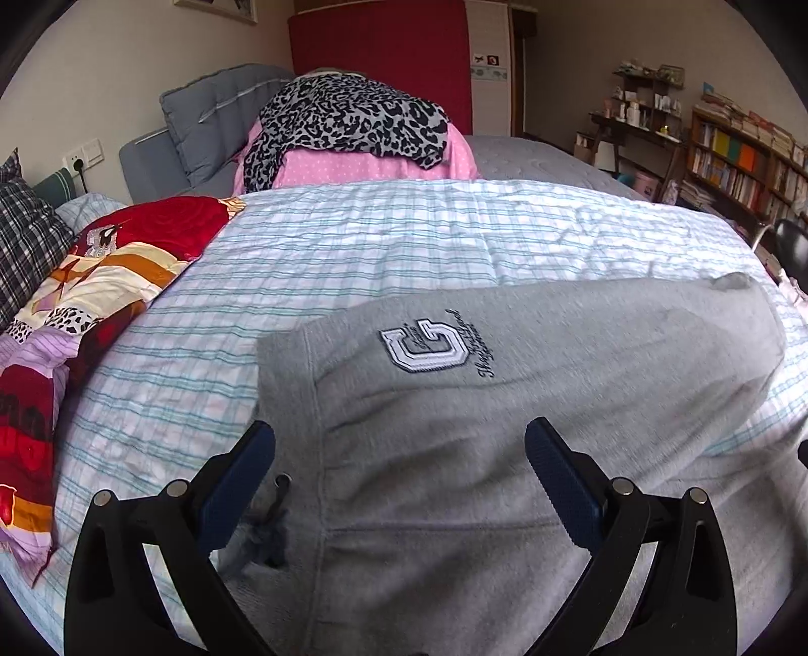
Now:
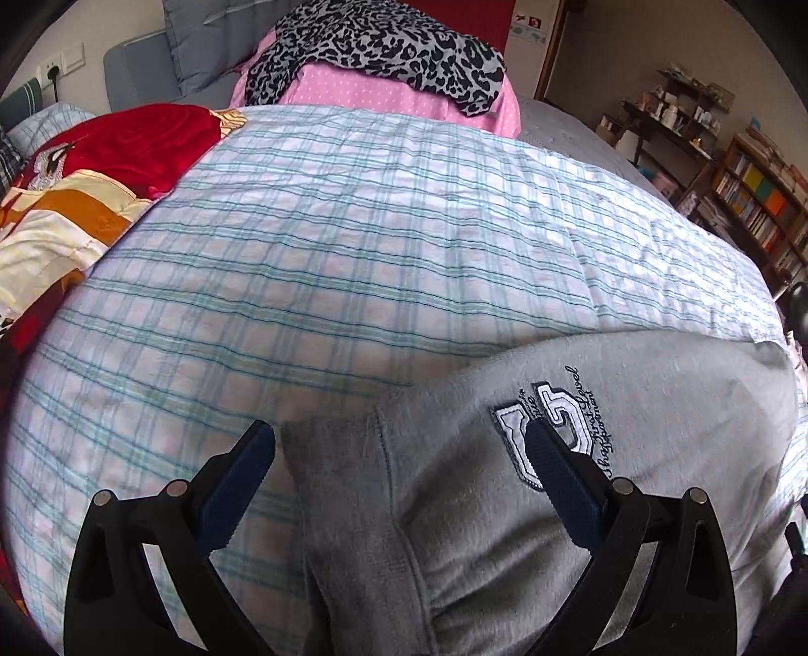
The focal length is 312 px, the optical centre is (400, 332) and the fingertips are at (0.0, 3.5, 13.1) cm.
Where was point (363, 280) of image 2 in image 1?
[318, 288]
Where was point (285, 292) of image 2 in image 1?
[272, 300]
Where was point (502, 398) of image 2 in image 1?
[389, 327]
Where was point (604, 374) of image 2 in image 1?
[486, 312]
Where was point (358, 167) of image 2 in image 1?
[322, 226]
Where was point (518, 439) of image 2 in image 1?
[394, 344]
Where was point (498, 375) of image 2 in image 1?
[385, 315]
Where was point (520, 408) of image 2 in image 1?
[400, 331]
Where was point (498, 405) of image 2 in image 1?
[384, 330]
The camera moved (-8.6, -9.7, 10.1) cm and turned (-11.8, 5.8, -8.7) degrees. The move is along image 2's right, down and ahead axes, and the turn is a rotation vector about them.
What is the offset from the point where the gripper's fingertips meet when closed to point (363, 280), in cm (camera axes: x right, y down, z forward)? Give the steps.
In image 1: (318, 288)
Lens distortion: small
Without the rotation = (318, 288) rotated by (11.8, -5.8, 8.7) degrees = (291, 201)
Shift in y = 201 - 280 = -79 px
Pixels from centre = 201 - 332 = -131 px
Depth = (focal length * move down - pixels from centre * move ahead) / shift = (312 * (-9.7) - (-131) * 10.1) / (-79) = (-3026.4 - (-1323.1)) / (-79) = -1703.3 / (-79) = 21.6 cm
Right of the camera = (x - centre x) * depth / focal length = (363 - 400) * 21.6 / 312 = -2.6 cm
Down from the camera = (y - centre y) * depth / focal length = (280 - 332) * 21.6 / 312 = -3.6 cm
From the fingertips = (right, down, depth) - fingertips = (-2.6, -3.6, 21.6) - (0.0, 3.5, 13.1) = (-2.6, -7.1, 8.5) cm
If I closed now, would that point be between the fingertips? no
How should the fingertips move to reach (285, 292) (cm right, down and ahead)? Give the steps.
In image 1: (272, 300)
Lens distortion: too large to triangulate
Estimated depth ≈ 19.0 cm
Right of the camera ≈ -7.4 cm
Down from the camera ≈ -2.6 cm
From the fingertips = (right, down, depth) - fingertips = (-7.4, -2.6, 19.0) - (0.0, 3.5, 13.1) = (-7.4, -6.1, 5.9) cm
If I closed now, would that point be between the fingertips? no
